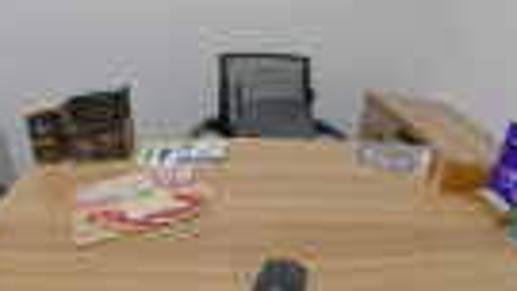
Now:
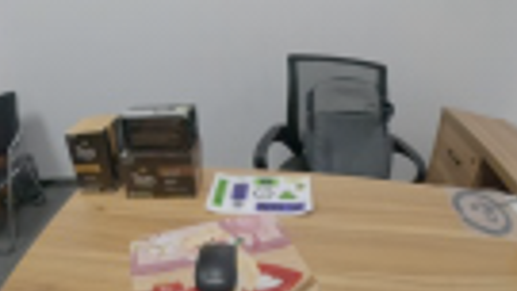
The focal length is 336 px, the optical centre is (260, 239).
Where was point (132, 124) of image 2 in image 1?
[78, 101]
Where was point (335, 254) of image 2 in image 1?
[238, 185]
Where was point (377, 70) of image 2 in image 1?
[300, 62]
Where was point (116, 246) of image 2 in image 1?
[62, 195]
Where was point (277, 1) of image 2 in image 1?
[212, 8]
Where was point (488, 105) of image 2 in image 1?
[416, 89]
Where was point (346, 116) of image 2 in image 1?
[271, 103]
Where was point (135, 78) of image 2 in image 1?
[85, 86]
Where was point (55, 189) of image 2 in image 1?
hidden
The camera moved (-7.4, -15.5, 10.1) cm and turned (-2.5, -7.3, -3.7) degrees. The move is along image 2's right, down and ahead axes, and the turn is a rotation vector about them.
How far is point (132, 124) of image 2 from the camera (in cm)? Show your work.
Same point in image 1: (78, 101)
Lens distortion: too large to triangulate
Estimated depth ~ 56.3 cm
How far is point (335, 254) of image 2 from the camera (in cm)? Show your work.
Same point in image 1: (238, 185)
Lens distortion: small
Corrected for the turn = (238, 185) rotated by (2.5, 7.3, 3.7) degrees = (285, 170)
Shift in y = 170 - 254 = -84 px
Pixels from centre = 170 - 239 = -69 px
Depth = (focal length * move down - pixels from centre * move ahead) / shift = (336 * (-15.5) - (-69) * 10.1) / (-84) = (-5208 - (-696.9)) / (-84) = -4511.1 / (-84) = 53.7 cm
